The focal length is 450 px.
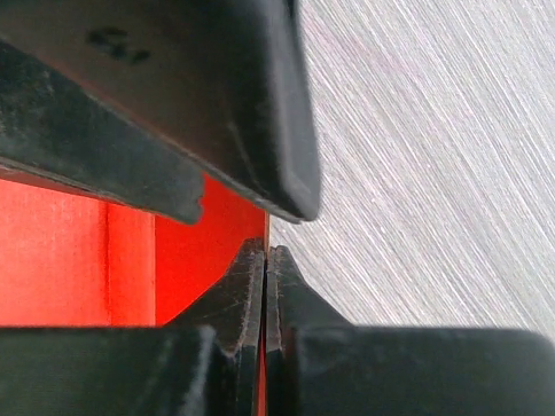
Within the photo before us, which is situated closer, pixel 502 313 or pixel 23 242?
pixel 23 242

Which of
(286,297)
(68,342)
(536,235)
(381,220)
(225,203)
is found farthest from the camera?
(536,235)

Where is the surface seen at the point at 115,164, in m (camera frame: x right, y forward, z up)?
(-0.034, 0.093, 0.009)

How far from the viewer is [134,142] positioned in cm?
9.8

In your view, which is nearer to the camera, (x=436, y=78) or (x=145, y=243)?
(x=145, y=243)

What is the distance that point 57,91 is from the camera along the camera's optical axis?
0.081 meters

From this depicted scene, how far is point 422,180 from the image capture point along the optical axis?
1.064ft

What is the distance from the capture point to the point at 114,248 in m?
0.214

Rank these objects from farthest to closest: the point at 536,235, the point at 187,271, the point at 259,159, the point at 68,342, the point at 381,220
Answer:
the point at 536,235
the point at 381,220
the point at 187,271
the point at 259,159
the point at 68,342

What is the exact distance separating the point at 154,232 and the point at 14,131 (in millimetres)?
132

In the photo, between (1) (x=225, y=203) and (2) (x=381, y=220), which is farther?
(2) (x=381, y=220)

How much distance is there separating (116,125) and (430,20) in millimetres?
312

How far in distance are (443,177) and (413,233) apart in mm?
51

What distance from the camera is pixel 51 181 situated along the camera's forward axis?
0.083m

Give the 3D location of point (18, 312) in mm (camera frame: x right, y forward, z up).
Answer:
(-117, 201, -47)

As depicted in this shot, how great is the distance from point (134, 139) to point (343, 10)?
9.76 inches

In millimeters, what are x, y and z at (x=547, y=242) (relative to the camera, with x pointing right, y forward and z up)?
(230, 382, -29)

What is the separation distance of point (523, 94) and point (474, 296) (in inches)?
7.05

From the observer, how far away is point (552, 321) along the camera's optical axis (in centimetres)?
37.9

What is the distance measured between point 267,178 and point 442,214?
290 mm

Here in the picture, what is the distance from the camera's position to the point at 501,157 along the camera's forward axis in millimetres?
363

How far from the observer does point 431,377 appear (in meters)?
0.033

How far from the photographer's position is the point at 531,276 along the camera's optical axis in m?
0.371
